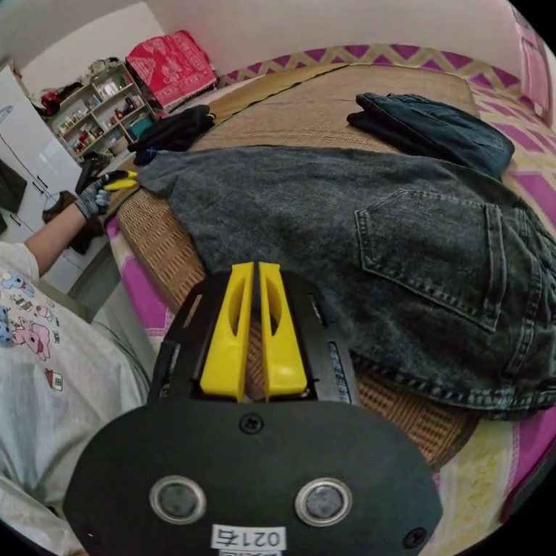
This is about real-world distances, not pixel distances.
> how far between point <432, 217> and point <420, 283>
9.1 cm
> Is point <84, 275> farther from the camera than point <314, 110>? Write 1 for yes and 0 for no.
1
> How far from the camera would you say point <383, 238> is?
20.5 cm
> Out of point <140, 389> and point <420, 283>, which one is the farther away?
Point <140, 389>
